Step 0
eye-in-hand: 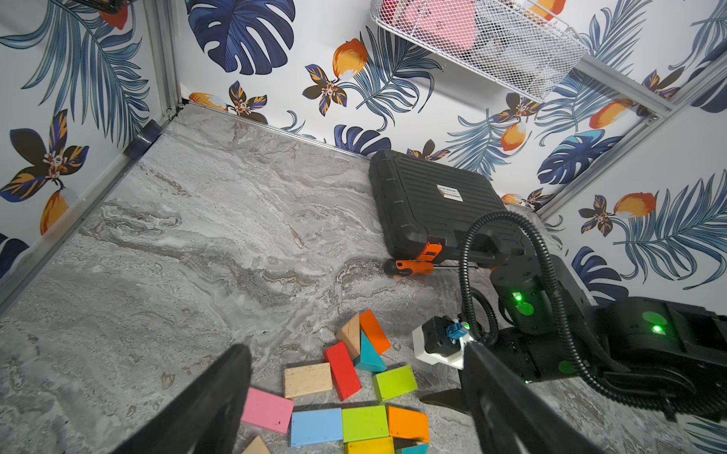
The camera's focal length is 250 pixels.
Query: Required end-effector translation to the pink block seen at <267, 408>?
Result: left 0.103 metres; down 0.227 metres; forward 0.102 metres
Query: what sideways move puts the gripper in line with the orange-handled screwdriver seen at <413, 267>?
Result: right 0.105 metres
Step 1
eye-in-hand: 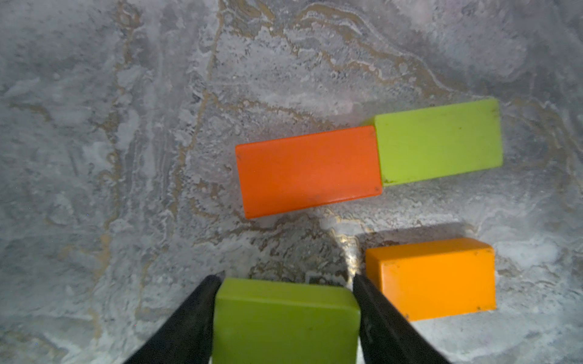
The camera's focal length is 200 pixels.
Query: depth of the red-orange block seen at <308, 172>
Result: roughly 0.085 metres
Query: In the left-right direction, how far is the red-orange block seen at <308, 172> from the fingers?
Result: right 0.009 metres
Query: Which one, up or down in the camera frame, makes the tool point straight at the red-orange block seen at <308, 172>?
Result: up
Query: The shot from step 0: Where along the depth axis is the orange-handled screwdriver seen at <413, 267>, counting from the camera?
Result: roughly 0.486 metres
